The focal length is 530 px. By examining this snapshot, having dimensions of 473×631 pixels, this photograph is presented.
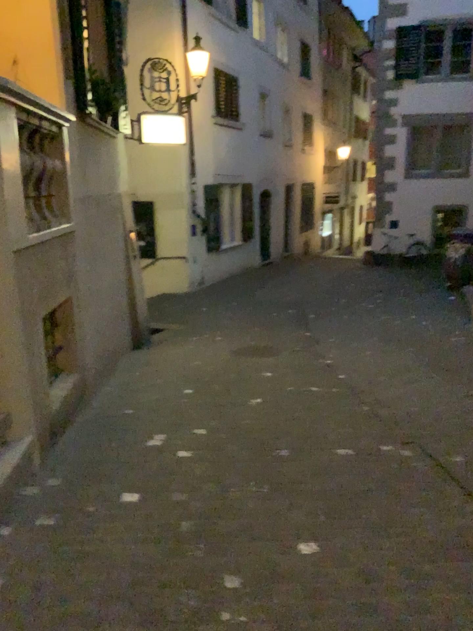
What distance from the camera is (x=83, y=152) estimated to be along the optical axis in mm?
4801

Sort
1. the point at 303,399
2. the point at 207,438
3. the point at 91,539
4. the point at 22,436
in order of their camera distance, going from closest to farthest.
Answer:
1. the point at 91,539
2. the point at 22,436
3. the point at 207,438
4. the point at 303,399

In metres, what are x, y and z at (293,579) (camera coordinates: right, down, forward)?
(0.24, 1.14, 2.22)

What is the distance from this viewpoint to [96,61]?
15.3ft

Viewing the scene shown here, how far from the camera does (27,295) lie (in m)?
3.06

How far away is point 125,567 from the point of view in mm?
2295

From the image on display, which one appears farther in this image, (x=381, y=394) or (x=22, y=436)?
(x=381, y=394)

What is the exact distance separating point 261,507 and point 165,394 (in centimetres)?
218

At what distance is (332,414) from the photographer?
14.3 feet

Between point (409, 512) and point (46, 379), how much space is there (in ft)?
8.82

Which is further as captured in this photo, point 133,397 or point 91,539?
point 133,397

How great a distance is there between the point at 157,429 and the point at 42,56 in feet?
9.94

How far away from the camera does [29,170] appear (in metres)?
3.13

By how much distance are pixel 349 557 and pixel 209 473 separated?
109 centimetres

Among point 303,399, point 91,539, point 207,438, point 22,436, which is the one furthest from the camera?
point 303,399

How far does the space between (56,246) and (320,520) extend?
2603 mm

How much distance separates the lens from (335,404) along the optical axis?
4.61 metres

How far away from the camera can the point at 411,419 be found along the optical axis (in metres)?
4.27

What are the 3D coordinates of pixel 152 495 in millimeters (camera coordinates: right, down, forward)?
(-461, 1040, 2930)

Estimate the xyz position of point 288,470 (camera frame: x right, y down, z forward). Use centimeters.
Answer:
(33, 101, 328)

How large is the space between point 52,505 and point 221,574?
1074mm

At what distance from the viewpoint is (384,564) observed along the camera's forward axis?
7.64 feet
